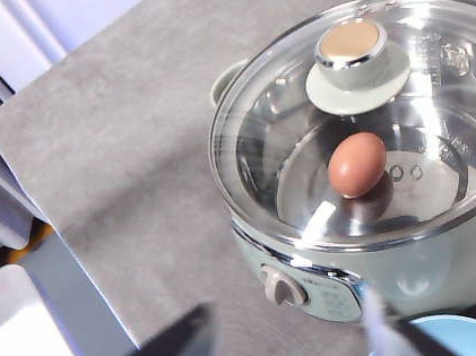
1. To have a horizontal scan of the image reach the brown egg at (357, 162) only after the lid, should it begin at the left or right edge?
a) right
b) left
a)
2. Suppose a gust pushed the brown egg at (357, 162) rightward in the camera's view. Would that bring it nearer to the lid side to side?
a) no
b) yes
b)
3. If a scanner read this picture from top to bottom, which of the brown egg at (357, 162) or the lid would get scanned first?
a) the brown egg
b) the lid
b)
